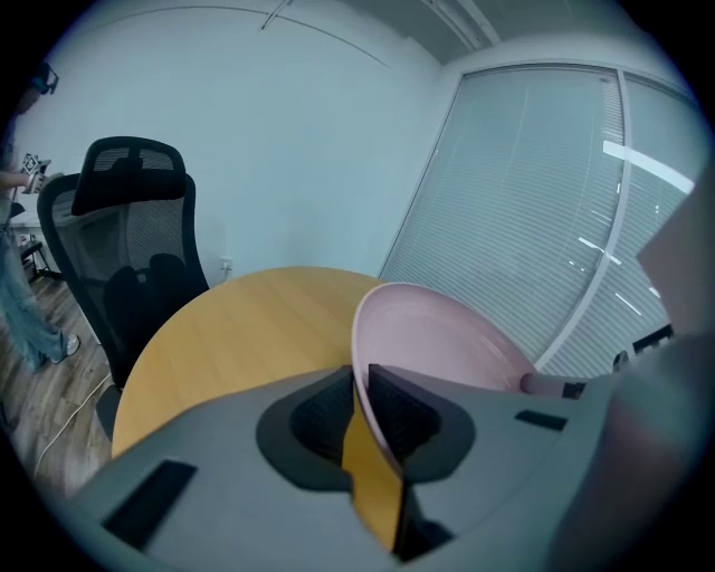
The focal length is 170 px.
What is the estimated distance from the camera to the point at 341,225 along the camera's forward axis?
1113 mm

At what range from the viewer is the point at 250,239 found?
998 millimetres

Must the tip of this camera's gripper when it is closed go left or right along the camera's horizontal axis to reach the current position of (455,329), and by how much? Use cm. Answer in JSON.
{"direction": "right", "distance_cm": 11.7}

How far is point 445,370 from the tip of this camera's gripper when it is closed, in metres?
0.10

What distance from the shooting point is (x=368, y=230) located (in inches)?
45.94

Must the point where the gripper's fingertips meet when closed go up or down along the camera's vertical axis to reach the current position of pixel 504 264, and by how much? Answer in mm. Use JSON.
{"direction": "up", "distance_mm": 156}

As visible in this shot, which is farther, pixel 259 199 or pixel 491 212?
pixel 259 199

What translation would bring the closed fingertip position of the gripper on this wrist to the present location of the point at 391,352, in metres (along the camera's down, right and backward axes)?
(0.009, 0.023, -0.042)

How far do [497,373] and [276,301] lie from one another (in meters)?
0.43

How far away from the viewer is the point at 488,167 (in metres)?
0.65

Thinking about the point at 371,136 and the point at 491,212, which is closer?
the point at 491,212

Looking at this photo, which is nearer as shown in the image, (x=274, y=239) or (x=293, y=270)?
(x=293, y=270)

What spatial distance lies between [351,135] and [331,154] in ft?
0.61

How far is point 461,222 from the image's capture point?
79.8 centimetres

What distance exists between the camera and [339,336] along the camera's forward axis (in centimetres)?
34.5

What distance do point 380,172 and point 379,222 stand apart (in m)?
0.35

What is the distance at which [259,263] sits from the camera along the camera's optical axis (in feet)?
3.59

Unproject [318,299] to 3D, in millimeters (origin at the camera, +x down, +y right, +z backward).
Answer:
(34, -107, -440)

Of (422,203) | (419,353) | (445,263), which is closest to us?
(419,353)

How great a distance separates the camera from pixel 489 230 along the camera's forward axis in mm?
671

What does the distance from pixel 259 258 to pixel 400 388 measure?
4.140ft

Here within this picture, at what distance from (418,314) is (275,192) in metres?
1.12

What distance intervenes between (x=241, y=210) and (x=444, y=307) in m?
1.21

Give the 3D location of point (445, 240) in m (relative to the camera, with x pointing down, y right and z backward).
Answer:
(-0.266, 0.491, -0.883)

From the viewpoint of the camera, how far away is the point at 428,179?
0.99m

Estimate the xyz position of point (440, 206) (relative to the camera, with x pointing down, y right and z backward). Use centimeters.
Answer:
(-49.6, 49.7, -91.2)

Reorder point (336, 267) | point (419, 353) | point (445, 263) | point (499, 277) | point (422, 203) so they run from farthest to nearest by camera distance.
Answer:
point (336, 267)
point (422, 203)
point (445, 263)
point (499, 277)
point (419, 353)
